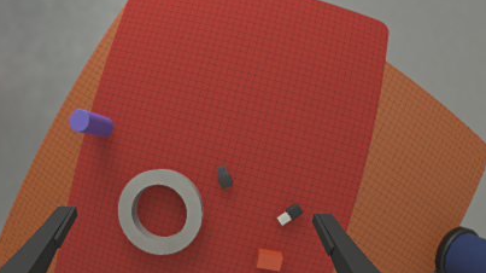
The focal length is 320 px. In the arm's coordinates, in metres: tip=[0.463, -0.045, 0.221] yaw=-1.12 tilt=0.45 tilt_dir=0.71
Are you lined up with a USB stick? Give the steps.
USB stick: pixel (224, 178)
Where the gripper would land: (223, 179)
Error right in the image: about 0.002 m
Error up in the image: about 0.001 m
Image right, in the arm's axes = (cos(yaw), sin(yaw)) = (cos(-1.12), sin(-1.12)) = (0.436, -0.900)
Image up, in the arm's axes = (-sin(yaw), cos(yaw)) = (0.900, 0.436)
Move = error right * image right + error up * image up = 0.002 * (0.436, -0.900) + 0.001 * (0.900, 0.436) = (0.002, -0.001) m
New position = tip + move = (0.463, -0.045) + (0.002, -0.001) = (0.465, -0.046) m
Length of the move = sqrt(0.002^2 + (-0.001)^2) = 0.002 m
Lined up (within 0.02 m)? 0.002 < 0.02, so yes
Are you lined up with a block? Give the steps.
Block: pixel (269, 260)
Where the gripper would land: (223, 179)
Error right in the image: about 0.064 m
Error up in the image: about -0.106 m
Image right, in the arm's axes = (cos(yaw), sin(yaw)) = (cos(-1.12), sin(-1.12)) = (0.436, -0.900)
Image up, in the arm's axes = (-sin(yaw), cos(yaw)) = (0.900, 0.436)
Move = error right * image right + error up * image up = 0.064 * (0.436, -0.900) + (-0.106) * (0.900, 0.436) = (-0.067, -0.104) m
New position = tip + move = (0.463, -0.045) + (-0.067, -0.104) = (0.396, -0.149) m
Length of the move = sqrt((-0.067)^2 + (-0.104)^2) = 0.124 m
Lined up (within 0.02 m)? 0.124 >= 0.02, so no
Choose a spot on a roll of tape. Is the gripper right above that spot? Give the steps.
Roll of tape: pixel (140, 231)
Where the gripper would land: (223, 179)
Error right in the image: about -0.110 m
Error up in the image: about -0.075 m
Image right, in the arm's axes = (cos(yaw), sin(yaw)) = (cos(-1.12), sin(-1.12)) = (0.436, -0.900)
Image up, in the arm's axes = (-sin(yaw), cos(yaw)) = (0.900, 0.436)
Move = error right * image right + error up * image up = -0.110 * (0.436, -0.900) + (-0.075) * (0.900, 0.436) = (-0.115, 0.066) m
New position = tip + move = (0.463, -0.045) + (-0.115, 0.066) = (0.348, 0.021) m
Length of the move = sqrt((-0.115)^2 + 0.066^2) = 0.133 m
Lined up (within 0.02 m)? 0.133 >= 0.02, so no
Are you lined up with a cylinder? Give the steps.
Cylinder: pixel (91, 123)
Where the gripper would land: (223, 179)
Error right in the image: about -0.160 m
Error up in the image: about 0.064 m
Image right, in the arm's axes = (cos(yaw), sin(yaw)) = (cos(-1.12), sin(-1.12)) = (0.436, -0.900)
Image up, in the arm's axes = (-sin(yaw), cos(yaw)) = (0.900, 0.436)
Move = error right * image right + error up * image up = -0.160 * (0.436, -0.900) + 0.064 * (0.900, 0.436) = (-0.012, 0.172) m
New position = tip + move = (0.463, -0.045) + (-0.012, 0.172) = (0.451, 0.127) m
Length of the move = sqrt((-0.012)^2 + 0.172^2) = 0.172 m
Lined up (within 0.02 m)? 0.172 >= 0.02, so no
